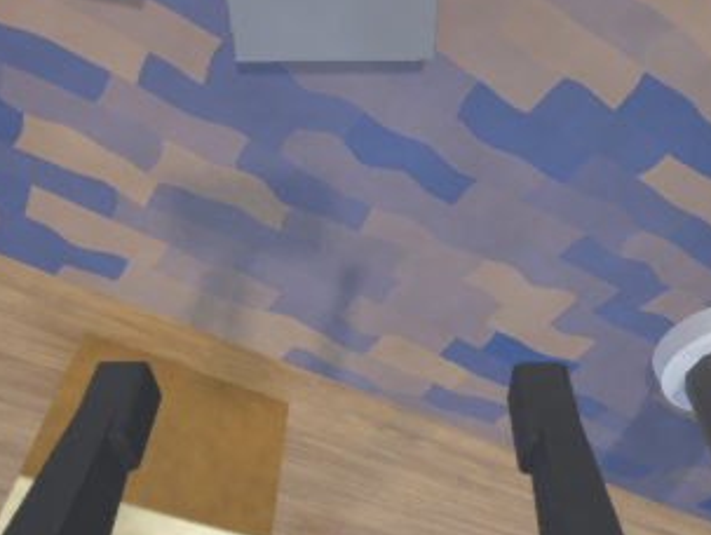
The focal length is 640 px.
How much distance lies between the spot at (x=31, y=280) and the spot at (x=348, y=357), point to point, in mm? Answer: That's roughly 1408 millimeters.
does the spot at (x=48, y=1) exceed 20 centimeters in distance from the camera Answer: Yes.
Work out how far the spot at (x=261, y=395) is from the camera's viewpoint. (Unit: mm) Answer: 1868 millimeters.
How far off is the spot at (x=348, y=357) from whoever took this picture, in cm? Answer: Close to 42.0 centimeters.
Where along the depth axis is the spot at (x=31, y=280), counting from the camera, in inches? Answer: 62.7 inches or so.
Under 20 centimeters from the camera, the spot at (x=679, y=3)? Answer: No.
